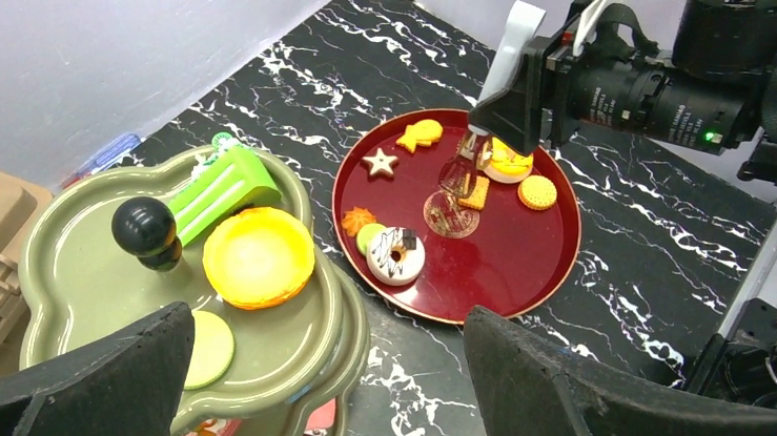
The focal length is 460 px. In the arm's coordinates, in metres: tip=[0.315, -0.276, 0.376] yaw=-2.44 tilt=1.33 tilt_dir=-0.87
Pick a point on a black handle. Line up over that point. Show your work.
Black handle: pixel (143, 225)
Spot straight below the gripper: (323, 407)
Gap right in the picture ~ -0.085 m
Gap up in the picture ~ 0.056 m
Picture right, in the arm's axes = (cos(yaw), sin(yaw)) = (cos(-2.44), sin(-2.44)) = (-0.764, -0.645)
Picture up, in the arm's axes = (-sin(yaw), cos(yaw)) = (0.645, -0.764)
Move = gap right * picture right + gap up * picture up = -0.085 * (-0.764, -0.645) + 0.056 * (0.645, -0.764) = (0.101, 0.012) m
Goal = tip + move = (0.315, -0.276) + (0.101, 0.012) = (0.416, -0.264) m
Length of the move = sqrt(0.101**2 + 0.012**2) = 0.102 m
Lined up before moving (within 0.02 m)? 0.102 >= 0.02, so no
